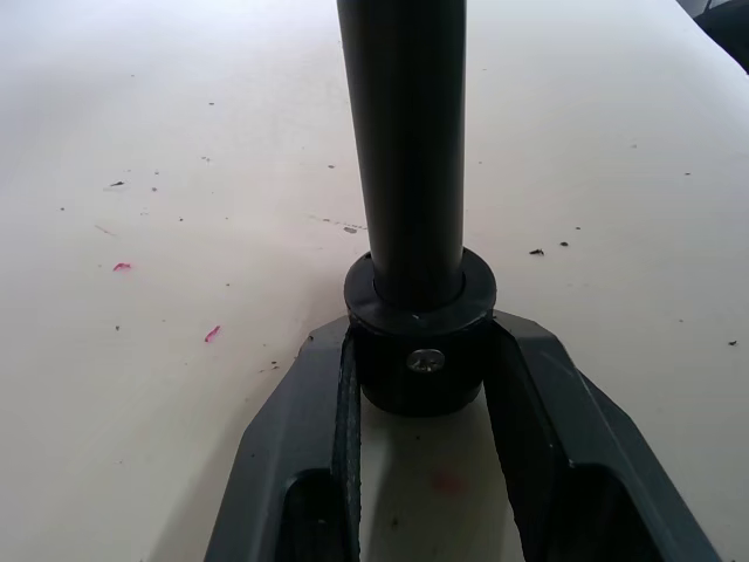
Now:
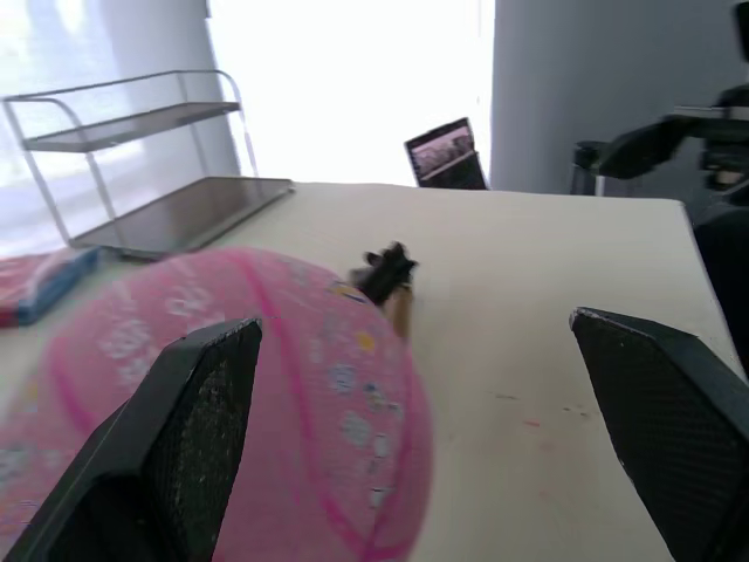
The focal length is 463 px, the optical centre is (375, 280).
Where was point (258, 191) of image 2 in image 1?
out of view
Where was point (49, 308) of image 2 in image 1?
out of view
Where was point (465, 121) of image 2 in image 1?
out of view
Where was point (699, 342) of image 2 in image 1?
on the gripper
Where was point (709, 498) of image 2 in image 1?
on the gripper
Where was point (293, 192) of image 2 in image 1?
out of view
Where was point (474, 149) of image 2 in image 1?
out of view
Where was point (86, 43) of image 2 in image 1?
out of view
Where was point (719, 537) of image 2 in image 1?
on the gripper
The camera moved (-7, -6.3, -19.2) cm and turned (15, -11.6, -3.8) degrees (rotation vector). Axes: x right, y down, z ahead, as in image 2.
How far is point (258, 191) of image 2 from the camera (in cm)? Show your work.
In image 1: out of view, so can't triangulate
Estimated depth ≈ 77.0 cm
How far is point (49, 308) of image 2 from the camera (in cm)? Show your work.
In image 1: out of view, so can't triangulate
Estimated depth ≈ 50.8 cm
